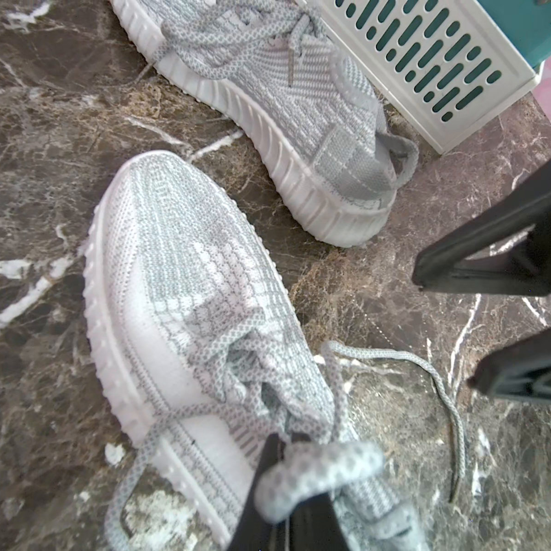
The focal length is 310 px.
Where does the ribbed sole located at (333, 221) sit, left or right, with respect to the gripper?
right
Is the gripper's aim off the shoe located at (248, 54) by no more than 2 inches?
No.
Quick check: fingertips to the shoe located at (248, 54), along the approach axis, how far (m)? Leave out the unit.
0.131
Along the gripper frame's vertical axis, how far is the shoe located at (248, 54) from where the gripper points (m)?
0.112 up
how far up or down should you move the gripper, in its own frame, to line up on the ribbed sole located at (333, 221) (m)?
0.030 up
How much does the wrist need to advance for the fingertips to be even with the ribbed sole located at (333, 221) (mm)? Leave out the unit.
122
